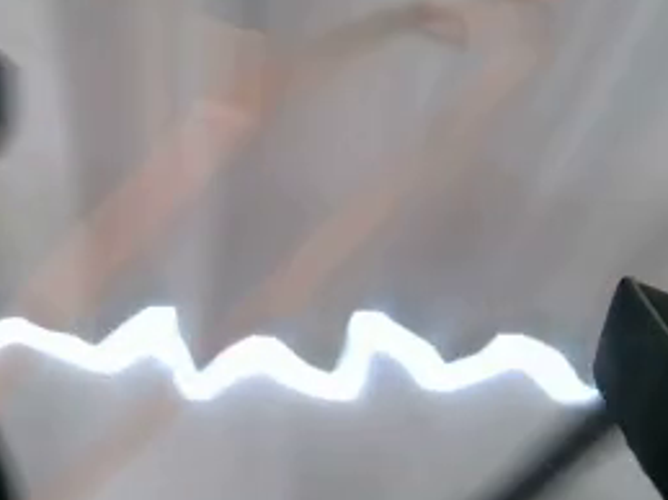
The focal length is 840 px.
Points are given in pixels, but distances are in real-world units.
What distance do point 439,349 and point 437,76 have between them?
57.2 cm

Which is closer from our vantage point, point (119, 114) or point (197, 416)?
point (119, 114)

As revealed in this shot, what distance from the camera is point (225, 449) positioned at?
120.3cm

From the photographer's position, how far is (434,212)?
1.091 m

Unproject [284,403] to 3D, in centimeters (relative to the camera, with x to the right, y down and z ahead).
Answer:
(-7.7, 23.5, 126.5)

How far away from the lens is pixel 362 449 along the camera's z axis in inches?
49.32

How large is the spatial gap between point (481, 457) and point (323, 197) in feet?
1.708

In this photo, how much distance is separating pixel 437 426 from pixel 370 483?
5.82 inches

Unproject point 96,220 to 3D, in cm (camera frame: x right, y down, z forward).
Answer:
(-30.3, -3.8, 104.1)

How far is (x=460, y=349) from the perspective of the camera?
53.58 inches

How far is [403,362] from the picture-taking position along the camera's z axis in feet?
4.436

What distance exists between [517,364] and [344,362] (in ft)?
0.944

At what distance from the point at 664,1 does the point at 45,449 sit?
0.940 metres

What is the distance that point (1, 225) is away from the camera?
1.054m

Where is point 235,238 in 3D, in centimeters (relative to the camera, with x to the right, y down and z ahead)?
(-12.9, -1.5, 108.0)

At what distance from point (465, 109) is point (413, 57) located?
10.1cm

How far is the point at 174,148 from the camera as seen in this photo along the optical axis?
3.164 feet

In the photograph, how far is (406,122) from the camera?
948 millimetres

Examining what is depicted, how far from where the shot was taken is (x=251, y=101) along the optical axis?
912mm

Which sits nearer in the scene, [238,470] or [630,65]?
[630,65]
